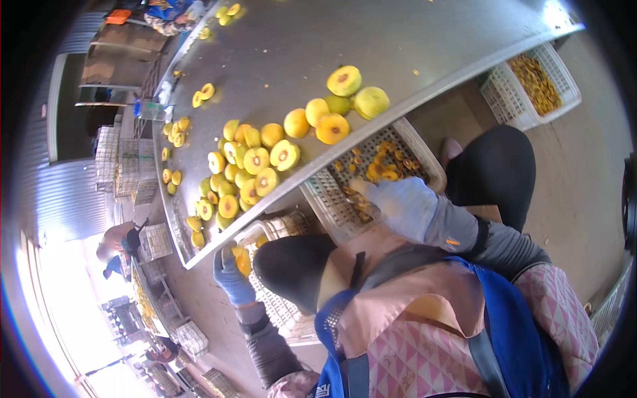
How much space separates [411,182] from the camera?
29.8 cm

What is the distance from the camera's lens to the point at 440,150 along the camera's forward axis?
0.64 meters

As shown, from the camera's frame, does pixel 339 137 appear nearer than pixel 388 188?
No

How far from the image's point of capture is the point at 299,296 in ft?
1.57

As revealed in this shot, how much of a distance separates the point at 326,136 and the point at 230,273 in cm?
31.5

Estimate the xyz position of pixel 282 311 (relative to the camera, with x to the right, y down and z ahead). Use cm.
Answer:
(-22.9, 54.0, 91.2)

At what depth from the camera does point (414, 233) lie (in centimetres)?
27.4

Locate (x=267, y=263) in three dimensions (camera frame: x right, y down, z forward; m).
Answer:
(-0.142, 0.139, 0.447)

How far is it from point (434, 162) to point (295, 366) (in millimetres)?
581

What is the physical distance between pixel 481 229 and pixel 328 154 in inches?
11.52

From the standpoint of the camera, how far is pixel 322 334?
239mm

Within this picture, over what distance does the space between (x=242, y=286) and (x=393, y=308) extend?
26.9 cm

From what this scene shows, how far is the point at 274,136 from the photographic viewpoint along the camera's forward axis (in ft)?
1.49

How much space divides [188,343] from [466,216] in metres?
2.85

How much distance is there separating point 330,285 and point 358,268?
76 mm

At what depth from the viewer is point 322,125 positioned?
360mm

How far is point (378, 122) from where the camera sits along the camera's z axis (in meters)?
0.32

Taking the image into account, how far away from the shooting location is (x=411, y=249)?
1.272 ft

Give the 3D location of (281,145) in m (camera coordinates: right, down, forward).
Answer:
(-0.102, -0.128, 0.424)
